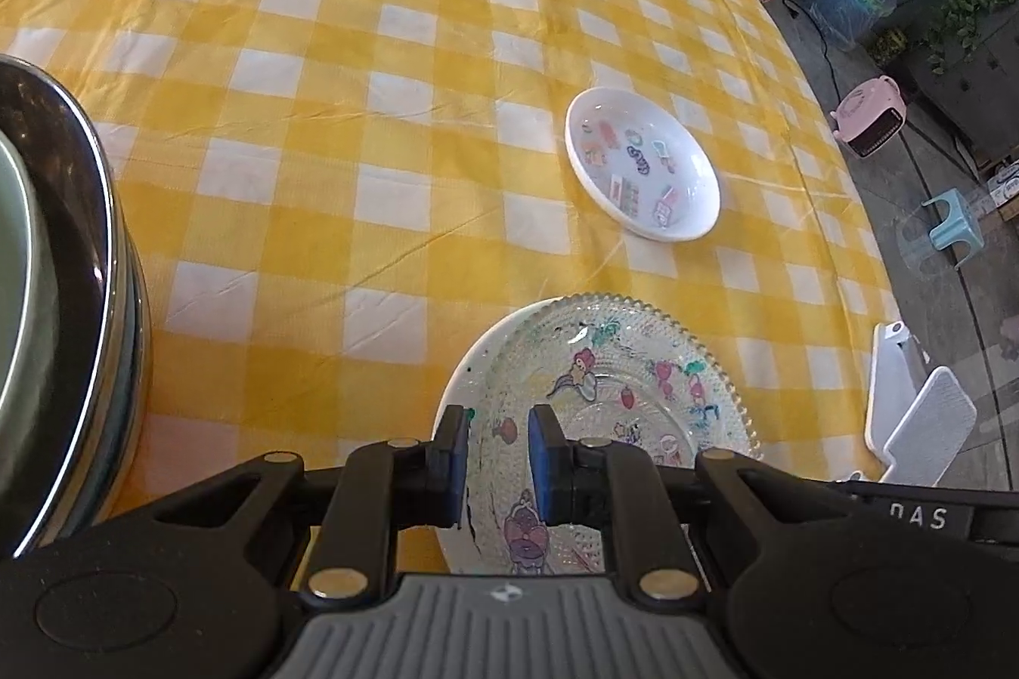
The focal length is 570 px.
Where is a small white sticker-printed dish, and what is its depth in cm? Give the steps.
Pixel: (643, 174)
Opposite edges: (567, 107), (714, 225)
Span in pixels = √((714 − 567)² + (225 − 107)²) = 189 px
True span ≈ 10.0 cm
Distance from the camera = focal length × true span ÷ span in pixels = 570 × 10.0 ÷ 189 = 30.2 cm
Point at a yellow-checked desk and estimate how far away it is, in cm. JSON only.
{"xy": [367, 99], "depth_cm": 24.6}
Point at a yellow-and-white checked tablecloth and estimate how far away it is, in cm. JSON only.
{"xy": [352, 8], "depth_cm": 26.8}
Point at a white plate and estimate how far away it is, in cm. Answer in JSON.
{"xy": [454, 386], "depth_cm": 18.4}
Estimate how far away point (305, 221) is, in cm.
20.9
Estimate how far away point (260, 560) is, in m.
0.07
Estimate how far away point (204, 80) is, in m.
0.21
